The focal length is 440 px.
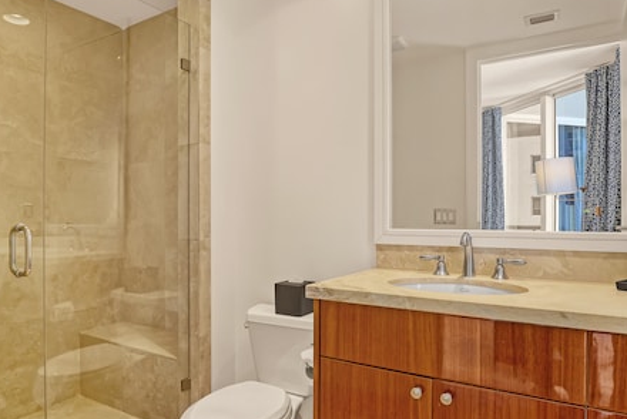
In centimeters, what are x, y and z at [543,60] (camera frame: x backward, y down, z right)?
(-164, -53, 82)

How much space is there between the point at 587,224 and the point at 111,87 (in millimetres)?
2263

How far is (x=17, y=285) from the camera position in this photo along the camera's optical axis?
206 cm

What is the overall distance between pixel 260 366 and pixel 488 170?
1.26m

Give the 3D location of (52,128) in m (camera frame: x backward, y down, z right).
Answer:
(-2.16, -0.42, -1.36)

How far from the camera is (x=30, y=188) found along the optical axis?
2.08m

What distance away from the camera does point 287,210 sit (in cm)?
211

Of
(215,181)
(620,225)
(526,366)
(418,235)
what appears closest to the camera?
(526,366)

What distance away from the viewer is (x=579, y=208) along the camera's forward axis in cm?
157

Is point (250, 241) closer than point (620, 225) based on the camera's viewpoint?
No

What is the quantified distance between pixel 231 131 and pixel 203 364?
1.18m

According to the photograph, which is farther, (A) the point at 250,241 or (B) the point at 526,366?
(A) the point at 250,241

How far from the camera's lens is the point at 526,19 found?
1.68m

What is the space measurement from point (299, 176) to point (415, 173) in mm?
537

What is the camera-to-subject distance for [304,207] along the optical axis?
81.6 inches

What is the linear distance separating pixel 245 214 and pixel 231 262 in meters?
0.26

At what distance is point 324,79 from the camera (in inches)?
79.6

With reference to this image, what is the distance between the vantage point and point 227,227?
223 cm

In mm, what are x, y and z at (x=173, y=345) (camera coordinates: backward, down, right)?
(-2144, 689, -715)

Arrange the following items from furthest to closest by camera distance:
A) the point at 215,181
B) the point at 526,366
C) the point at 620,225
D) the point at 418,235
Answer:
1. the point at 215,181
2. the point at 418,235
3. the point at 620,225
4. the point at 526,366

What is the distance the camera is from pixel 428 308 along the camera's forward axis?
3.88 feet

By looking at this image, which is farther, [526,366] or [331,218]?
[331,218]

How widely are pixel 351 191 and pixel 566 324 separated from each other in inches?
41.6
